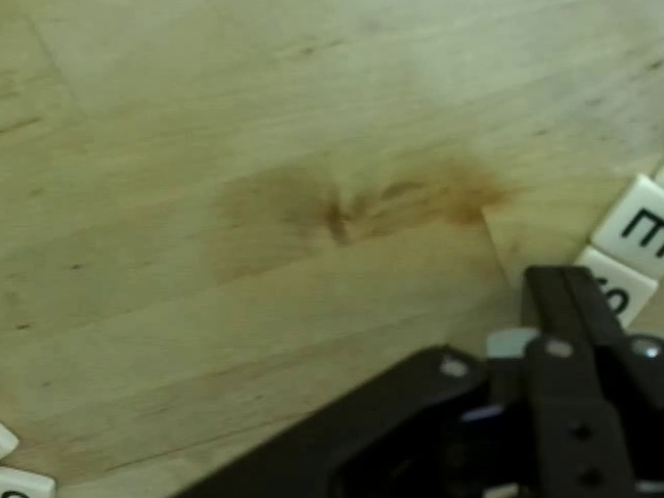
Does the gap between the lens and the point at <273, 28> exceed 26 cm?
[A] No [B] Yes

A

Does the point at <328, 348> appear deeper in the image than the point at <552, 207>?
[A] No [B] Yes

B

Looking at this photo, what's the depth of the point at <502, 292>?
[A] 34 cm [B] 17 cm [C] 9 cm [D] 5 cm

B

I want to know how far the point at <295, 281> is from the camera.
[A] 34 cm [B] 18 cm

B

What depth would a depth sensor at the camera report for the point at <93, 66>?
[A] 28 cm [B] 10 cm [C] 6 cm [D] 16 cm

D

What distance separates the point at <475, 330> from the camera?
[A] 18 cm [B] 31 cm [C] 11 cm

A

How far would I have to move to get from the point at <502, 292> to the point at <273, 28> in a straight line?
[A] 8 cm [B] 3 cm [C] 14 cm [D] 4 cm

A

